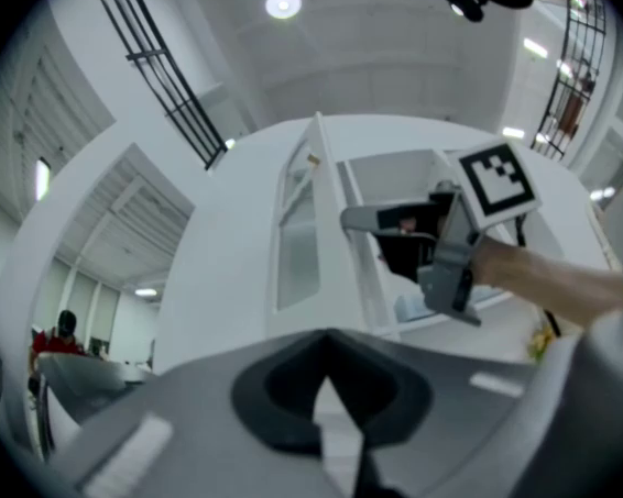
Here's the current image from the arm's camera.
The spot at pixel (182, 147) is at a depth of 1.18 meters.
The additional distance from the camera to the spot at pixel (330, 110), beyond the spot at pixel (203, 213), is 2.42 meters.
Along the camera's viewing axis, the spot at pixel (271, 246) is 0.49 meters out.
